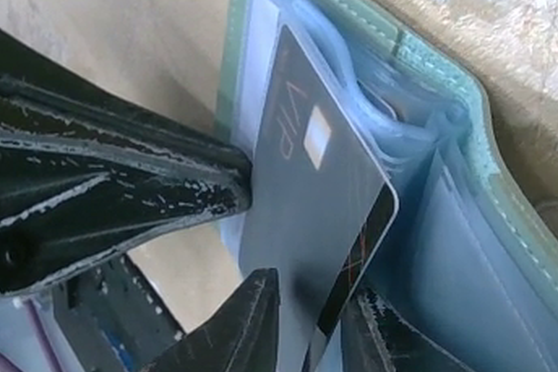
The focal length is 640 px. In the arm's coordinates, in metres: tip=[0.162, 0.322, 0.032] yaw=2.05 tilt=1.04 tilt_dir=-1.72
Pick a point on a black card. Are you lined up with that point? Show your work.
Black card: at (325, 203)
Spot straight below the gripper: (307, 282)
Gap right in the image ≈ 0.008 m
Gap up in the image ≈ 0.022 m
Image right, in the arm's axes = (cos(yaw), sin(yaw)) = (cos(2.05), sin(2.05)) = (-0.461, 0.887)
Image up, in the arm's axes = (-sin(yaw), cos(yaw)) = (-0.887, -0.461)
Move = gap right * image right + gap up * image up = 0.008 * (-0.461, 0.887) + 0.022 * (-0.887, -0.461) = (-0.023, -0.003) m
Goal = tip + move = (0.162, 0.322) + (-0.023, -0.003) = (0.139, 0.319) m
Length of the move = sqrt((-0.023)^2 + (-0.003)^2) = 0.023 m
Lined up (within 0.02 m)? 0.023 >= 0.02, so no
